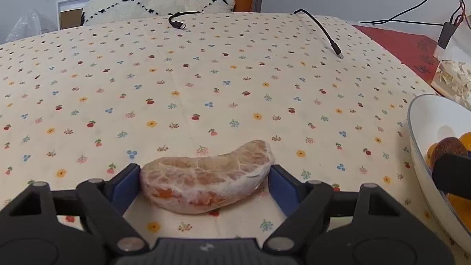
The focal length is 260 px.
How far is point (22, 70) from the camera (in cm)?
26.2
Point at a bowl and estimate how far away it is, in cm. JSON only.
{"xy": [426, 116], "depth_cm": 18.7}
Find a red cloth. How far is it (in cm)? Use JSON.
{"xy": [398, 46], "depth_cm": 42.6}
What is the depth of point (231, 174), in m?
0.136
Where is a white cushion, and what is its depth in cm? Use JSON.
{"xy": [157, 4], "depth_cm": 70.2}
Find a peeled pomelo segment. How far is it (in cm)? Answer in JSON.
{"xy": [207, 181], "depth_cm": 13.1}
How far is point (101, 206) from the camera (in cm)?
7.7
